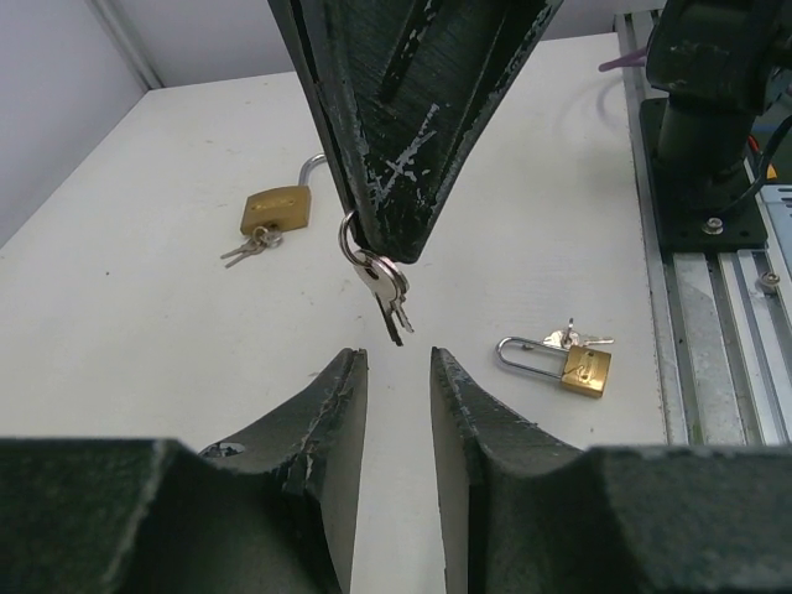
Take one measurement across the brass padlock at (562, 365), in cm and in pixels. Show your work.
Real size ~ 7.4 cm
Edges: (496, 348), (606, 377)
Size in the image = sqrt((606 - 496)**2 + (377 - 348)**2) = 114 px
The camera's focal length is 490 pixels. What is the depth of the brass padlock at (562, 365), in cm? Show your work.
Distance from the camera = focal length * real size / size in the image = 490 * 7.4 / 114 = 31.8 cm
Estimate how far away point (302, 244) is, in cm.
46.0
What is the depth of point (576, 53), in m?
0.57
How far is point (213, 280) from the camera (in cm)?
45.7
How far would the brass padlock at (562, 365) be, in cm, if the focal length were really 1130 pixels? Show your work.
Distance from the camera = focal length * real size / size in the image = 1130 * 7.4 / 114 = 73.4 cm
